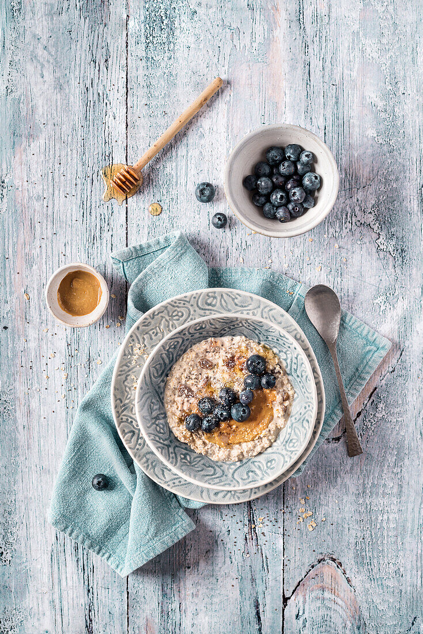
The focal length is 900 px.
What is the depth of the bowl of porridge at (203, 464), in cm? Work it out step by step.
Endpoints: (135, 402), (317, 402)
Actual size: about 17.6 cm
Apparent size = 317 - 135 = 182 px
Distance = focal length * actual size / apparent size = 900 * 17.6 / 182 = 87.0 cm
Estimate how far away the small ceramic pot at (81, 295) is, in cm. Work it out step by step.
Endpoints: (45, 295), (109, 295)
Actual size: about 6.4 cm
Apparent size = 109 - 45 = 64 px
Distance = focal length * actual size / apparent size = 900 * 6.4 / 64 = 90.0 cm
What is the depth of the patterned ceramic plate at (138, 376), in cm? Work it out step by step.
Endpoints: (218, 288), (218, 504)
Actual size: about 20.8 cm
Apparent size = 504 - 288 = 216 px
Distance = focal length * actual size / apparent size = 900 * 20.8 / 216 = 86.7 cm
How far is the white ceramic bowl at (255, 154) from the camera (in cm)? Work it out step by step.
Endpoints: (223, 180), (339, 180)
Actual size: about 11.3 cm
Apparent size = 339 - 223 = 116 px
Distance = focal length * actual size / apparent size = 900 * 11.3 / 116 = 87.7 cm
